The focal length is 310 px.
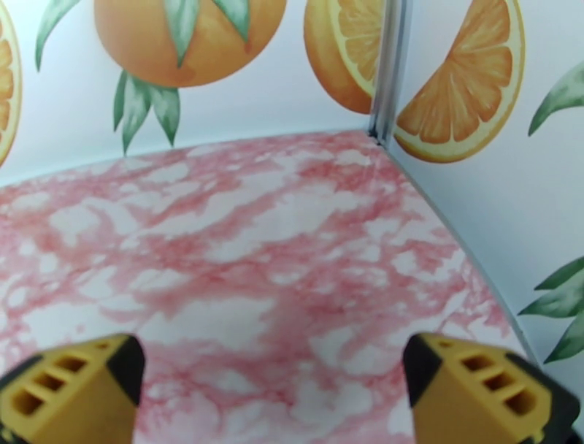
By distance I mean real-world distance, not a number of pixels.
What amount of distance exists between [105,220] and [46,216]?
10.2cm

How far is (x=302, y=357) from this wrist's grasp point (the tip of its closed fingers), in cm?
12.6

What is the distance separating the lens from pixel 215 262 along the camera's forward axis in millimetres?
266

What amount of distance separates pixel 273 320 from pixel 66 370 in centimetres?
17.5

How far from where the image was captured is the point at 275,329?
219 millimetres

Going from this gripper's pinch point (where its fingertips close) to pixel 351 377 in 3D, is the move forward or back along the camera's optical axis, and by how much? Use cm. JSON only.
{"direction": "forward", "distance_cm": 9.7}

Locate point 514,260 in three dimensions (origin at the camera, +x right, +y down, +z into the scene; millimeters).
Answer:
(276, 58, 260)

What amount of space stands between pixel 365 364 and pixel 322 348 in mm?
35

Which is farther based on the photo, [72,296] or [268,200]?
[268,200]

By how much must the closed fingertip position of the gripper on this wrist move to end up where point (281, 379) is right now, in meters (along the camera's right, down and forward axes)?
(0.002, 0.069, 0.098)

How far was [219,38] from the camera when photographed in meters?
0.357

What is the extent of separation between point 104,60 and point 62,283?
0.962 ft

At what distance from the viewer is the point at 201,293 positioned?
0.792 feet

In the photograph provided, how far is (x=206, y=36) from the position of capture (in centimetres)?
35.1

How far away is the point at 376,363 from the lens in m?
0.195

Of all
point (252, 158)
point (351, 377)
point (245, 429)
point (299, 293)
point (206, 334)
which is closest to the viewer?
point (245, 429)

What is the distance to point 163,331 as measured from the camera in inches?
8.34

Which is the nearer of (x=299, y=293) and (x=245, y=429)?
(x=245, y=429)

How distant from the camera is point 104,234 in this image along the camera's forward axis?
0.286 meters

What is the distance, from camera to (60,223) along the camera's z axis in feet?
0.969

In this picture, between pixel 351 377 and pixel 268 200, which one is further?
pixel 268 200

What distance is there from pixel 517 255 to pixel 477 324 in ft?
0.386

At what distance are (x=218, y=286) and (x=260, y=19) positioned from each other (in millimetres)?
339

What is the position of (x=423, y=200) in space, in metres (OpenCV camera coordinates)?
(0.179, -0.012, 0.337)

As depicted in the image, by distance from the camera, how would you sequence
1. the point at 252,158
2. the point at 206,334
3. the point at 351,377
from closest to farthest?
1. the point at 351,377
2. the point at 206,334
3. the point at 252,158

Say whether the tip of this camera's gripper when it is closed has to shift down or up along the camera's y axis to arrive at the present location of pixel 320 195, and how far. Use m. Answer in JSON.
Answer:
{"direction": "up", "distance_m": 0.066}

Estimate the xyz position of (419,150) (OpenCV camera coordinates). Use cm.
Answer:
(21.9, -9.0, 41.7)
